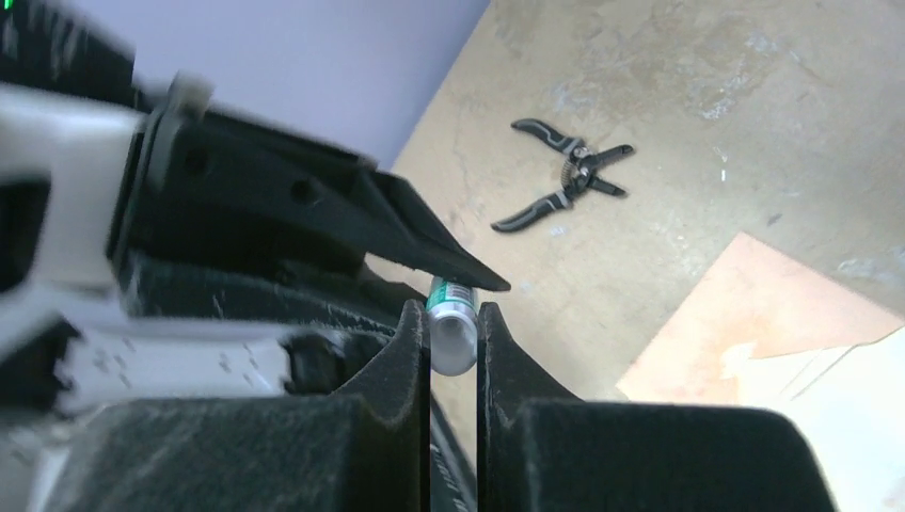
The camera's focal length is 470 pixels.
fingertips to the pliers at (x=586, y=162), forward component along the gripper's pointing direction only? 30.4 cm
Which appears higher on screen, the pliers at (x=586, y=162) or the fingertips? The pliers at (x=586, y=162)
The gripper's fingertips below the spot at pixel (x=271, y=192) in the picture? Yes
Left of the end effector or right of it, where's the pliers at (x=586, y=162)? Right
